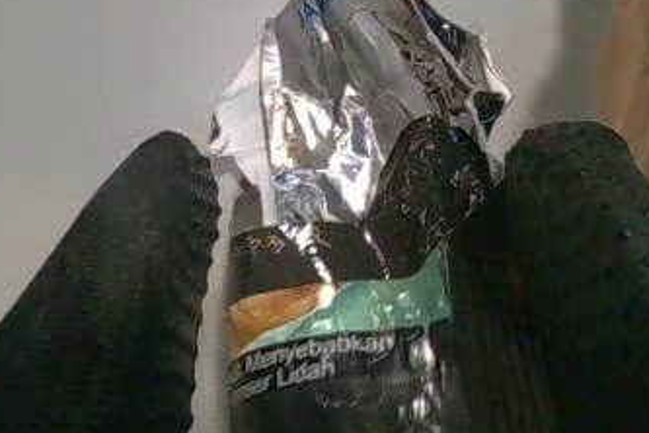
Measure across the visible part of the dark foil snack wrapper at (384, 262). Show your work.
Actual size ≈ 3.3 cm
Edge pixels: (231, 270), (500, 256)
Apparent size = √((500 − 231)² + (270 − 256)²) = 269 px
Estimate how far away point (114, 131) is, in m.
0.21
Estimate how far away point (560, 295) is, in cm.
8.2
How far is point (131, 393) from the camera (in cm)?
6.8
